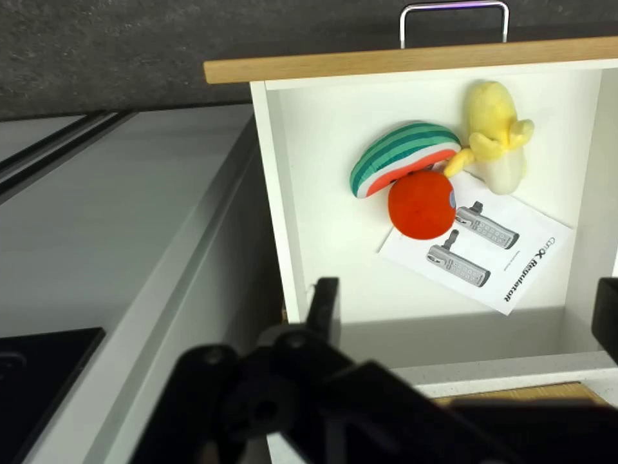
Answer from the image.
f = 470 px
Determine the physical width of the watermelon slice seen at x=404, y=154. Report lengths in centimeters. Roughly 4.9 cm.
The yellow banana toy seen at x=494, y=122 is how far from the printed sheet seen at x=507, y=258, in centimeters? Roughly 20.9 cm.
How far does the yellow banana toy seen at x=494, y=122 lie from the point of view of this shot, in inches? Roughly 19.9 in.
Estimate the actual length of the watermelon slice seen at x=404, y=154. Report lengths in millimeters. Roughly 125 mm.
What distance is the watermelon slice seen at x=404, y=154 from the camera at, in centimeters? Roughly 51.2 cm.
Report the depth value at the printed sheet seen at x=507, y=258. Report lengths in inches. Roughly 25.2 in.
